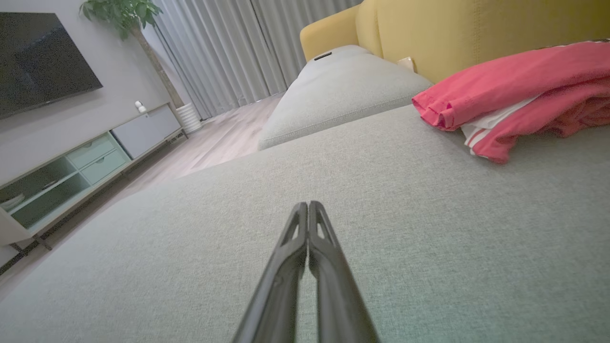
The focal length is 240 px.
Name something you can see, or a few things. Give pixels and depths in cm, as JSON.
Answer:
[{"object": "media cabinet", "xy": [71, 167], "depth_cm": 173.9}, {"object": "garment", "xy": [514, 95], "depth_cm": 20.3}]

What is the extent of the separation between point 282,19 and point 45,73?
2.696 m

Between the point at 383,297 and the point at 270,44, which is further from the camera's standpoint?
the point at 270,44

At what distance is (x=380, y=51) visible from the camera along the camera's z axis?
1.470 meters

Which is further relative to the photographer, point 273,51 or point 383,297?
point 273,51

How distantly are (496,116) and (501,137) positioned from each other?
0.069 feet

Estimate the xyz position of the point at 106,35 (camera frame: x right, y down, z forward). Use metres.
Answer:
(-2.311, -1.804, 2.596)

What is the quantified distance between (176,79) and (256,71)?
1.267 m

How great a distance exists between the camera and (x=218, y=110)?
3984mm

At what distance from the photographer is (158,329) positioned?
0.678 feet

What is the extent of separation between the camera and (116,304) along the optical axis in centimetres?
24.8

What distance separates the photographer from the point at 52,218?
61.58 inches

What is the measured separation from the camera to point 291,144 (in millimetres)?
459

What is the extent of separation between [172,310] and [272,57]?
388.9cm

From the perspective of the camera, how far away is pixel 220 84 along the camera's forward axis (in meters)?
3.748

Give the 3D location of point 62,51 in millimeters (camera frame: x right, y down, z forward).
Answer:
(-2235, -1281, 2018)

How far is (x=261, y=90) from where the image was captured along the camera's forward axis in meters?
3.748

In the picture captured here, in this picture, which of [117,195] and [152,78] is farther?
[152,78]
